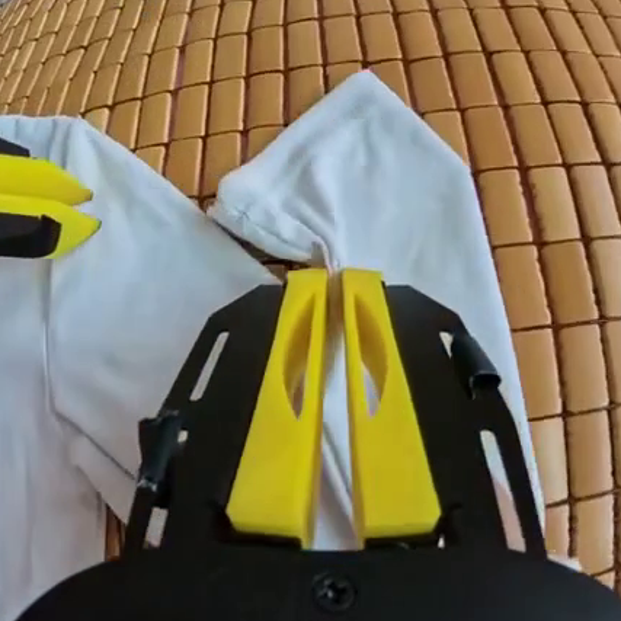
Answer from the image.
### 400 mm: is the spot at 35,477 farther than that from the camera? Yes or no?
no

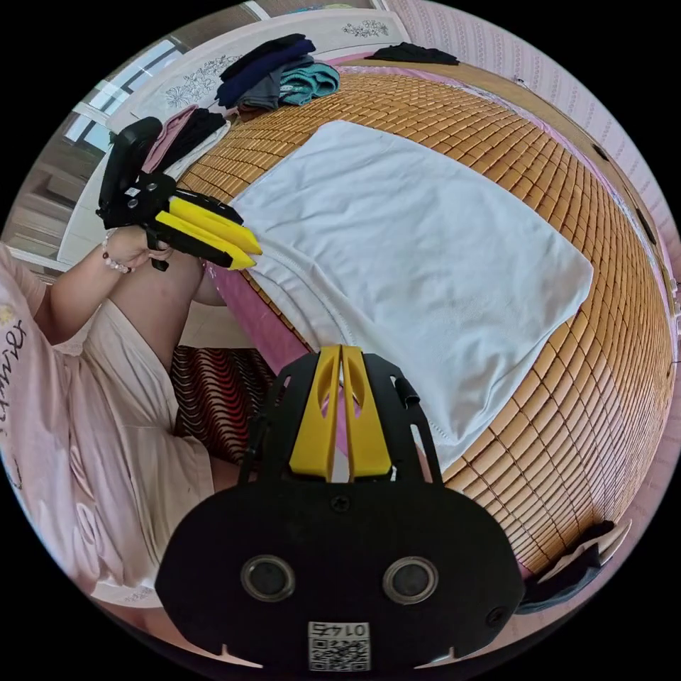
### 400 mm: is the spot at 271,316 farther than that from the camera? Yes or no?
no

